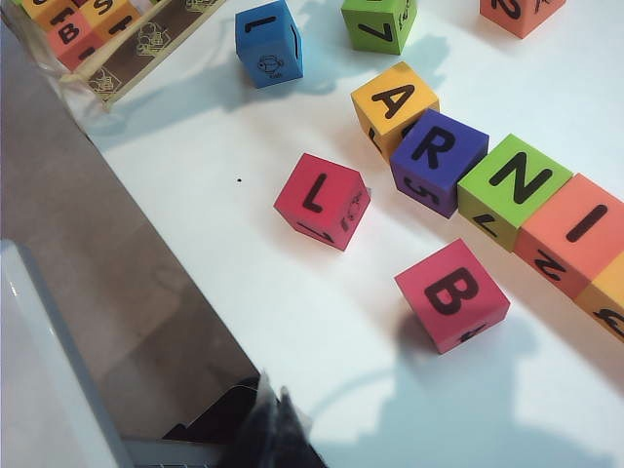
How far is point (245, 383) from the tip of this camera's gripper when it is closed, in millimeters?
1090

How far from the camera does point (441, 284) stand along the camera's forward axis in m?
0.282

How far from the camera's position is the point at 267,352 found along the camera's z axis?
0.352 m

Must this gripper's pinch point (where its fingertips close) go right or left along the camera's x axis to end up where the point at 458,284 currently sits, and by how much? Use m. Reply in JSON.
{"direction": "right", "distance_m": 0.098}

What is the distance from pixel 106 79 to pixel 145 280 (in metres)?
0.971

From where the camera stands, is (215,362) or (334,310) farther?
(215,362)

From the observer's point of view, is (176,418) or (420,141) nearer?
(420,141)

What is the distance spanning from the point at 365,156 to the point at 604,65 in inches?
7.97

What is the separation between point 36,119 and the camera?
1.805 m

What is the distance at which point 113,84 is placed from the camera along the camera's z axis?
497 millimetres

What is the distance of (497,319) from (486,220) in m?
0.069

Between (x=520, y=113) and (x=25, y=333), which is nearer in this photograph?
(x=520, y=113)

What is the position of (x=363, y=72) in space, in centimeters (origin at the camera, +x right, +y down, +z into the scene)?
(4.3, -15.2, 42.4)

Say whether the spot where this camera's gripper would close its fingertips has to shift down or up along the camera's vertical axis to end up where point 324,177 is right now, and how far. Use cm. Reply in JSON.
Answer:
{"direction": "up", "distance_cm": 7.8}

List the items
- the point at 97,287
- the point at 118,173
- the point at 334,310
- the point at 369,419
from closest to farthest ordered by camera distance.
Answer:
1. the point at 369,419
2. the point at 334,310
3. the point at 118,173
4. the point at 97,287

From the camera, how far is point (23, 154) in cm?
175.1

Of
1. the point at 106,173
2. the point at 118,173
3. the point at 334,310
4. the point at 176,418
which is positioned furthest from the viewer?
the point at 106,173

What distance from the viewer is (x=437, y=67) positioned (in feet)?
1.317

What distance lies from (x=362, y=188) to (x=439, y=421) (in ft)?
0.572

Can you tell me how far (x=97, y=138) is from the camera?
49.9cm

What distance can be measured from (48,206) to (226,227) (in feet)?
4.903

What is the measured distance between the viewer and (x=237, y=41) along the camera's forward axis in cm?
41.6

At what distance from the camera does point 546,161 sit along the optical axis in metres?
0.291

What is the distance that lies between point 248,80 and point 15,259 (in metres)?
0.326

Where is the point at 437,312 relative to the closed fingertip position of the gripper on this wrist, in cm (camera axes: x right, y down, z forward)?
(8.3, 1.3, 18.1)

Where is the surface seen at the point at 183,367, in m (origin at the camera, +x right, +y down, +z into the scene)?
(-0.367, 0.369, 1.220)

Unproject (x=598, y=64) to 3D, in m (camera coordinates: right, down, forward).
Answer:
(0.226, -0.135, 0.358)
